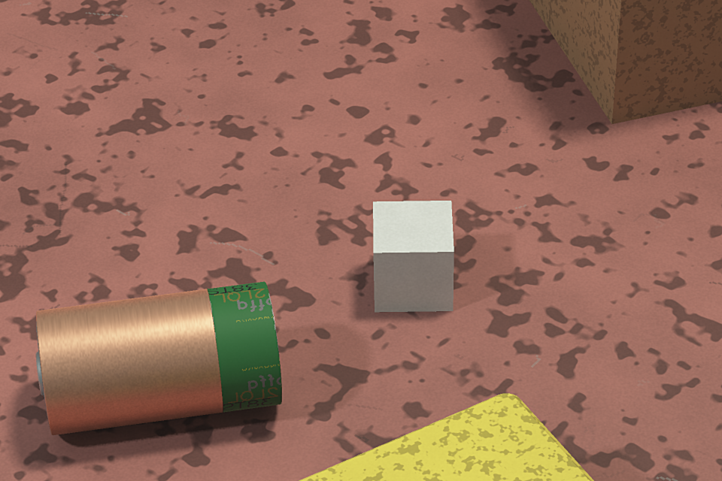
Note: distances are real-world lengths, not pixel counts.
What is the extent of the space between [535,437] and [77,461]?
4.91 inches

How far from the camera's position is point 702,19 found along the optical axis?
0.630 meters

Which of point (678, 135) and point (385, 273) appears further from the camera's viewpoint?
point (678, 135)

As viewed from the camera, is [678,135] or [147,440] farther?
[678,135]

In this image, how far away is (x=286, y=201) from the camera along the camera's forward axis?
621 millimetres

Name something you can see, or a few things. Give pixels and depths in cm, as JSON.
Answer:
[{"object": "cube", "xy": [413, 256], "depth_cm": 56.9}]

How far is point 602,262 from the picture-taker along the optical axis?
59.7 centimetres

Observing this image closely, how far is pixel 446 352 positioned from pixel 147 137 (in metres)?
0.134

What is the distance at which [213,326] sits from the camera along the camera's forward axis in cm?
53.3

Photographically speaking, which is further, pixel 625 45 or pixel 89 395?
pixel 625 45

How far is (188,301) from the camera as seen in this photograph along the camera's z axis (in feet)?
1.766

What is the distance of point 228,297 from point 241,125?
12.2 centimetres

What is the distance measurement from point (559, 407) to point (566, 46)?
0.531ft

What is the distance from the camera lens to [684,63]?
25.18 inches

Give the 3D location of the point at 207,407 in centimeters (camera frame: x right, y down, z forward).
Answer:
(-4.0, 4.4, 53.9)

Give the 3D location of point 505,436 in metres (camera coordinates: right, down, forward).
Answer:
(0.035, 0.047, 0.497)

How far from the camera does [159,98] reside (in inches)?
26.02

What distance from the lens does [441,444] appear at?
0.495 m
